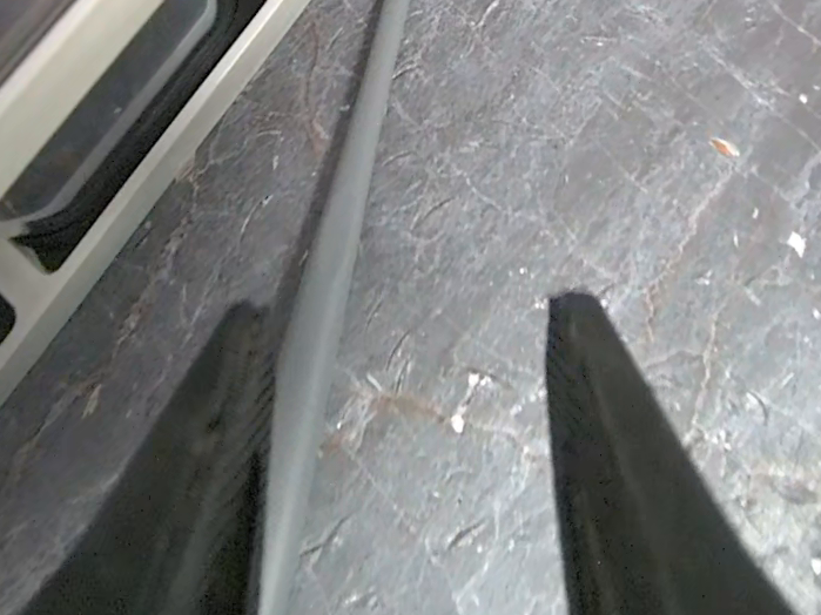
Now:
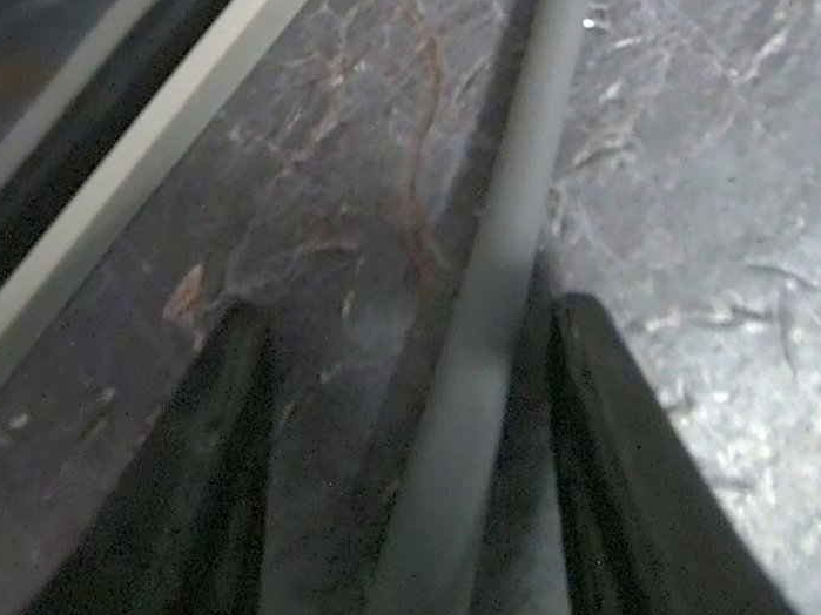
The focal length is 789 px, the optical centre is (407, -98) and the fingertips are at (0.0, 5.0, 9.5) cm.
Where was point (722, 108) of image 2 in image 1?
[468, 41]
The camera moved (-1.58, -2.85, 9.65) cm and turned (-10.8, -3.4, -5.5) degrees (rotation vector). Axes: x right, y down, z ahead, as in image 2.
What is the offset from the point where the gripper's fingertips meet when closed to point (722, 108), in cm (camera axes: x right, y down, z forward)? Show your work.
In image 1: (468, 41)
Lens distortion: small
With the camera's turn undone = (468, 41) rotated by (10.8, 3.4, 5.5) degrees = (508, -101)
Disparity in x = 508 - 722 = -214 px
Pixels from centre = 508 - 407 = 101 px
Depth = (focal length * move right - pixels from centre * move ahead) / disparity = (789 * (-1.58) - 101 * 9.65) / (-214) = (-1246.62 - 974.65) / (-214) = -2221.27 / (-214) = 10.4 cm
Right of the camera ≈ 4.2 cm
Down from the camera ≈ 2.5 cm
Offset = (right, down, depth) - fingertips = (4.2, 2.5, 10.4) - (0.0, 5.0, 9.5) = (4.2, -2.5, 0.9) cm
Between the fingers? no
